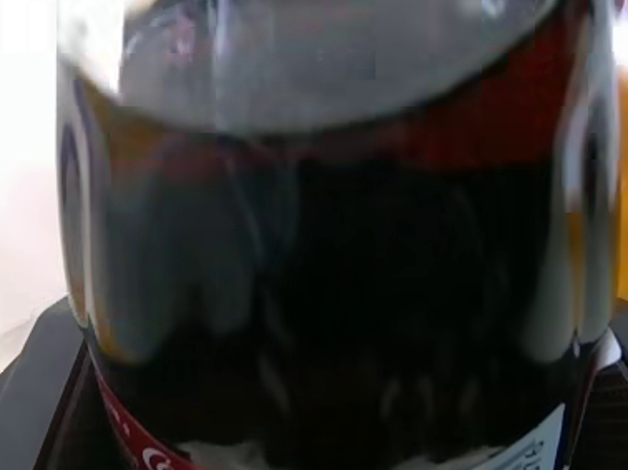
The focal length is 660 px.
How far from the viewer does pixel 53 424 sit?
61 mm

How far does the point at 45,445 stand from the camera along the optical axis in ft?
0.194

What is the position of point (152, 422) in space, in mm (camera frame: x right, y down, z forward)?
(-15, 17, 58)

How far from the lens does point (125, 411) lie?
0.197ft

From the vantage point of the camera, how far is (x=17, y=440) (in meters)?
0.059

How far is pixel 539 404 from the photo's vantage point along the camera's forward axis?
0.195 ft

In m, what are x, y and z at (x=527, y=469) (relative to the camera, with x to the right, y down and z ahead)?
(0.019, 0.021, 0.061)

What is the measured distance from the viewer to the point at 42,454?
0.058m

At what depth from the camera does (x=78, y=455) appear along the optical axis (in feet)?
0.207

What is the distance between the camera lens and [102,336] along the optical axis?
0.194ft

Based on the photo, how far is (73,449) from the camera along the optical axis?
2.44 inches
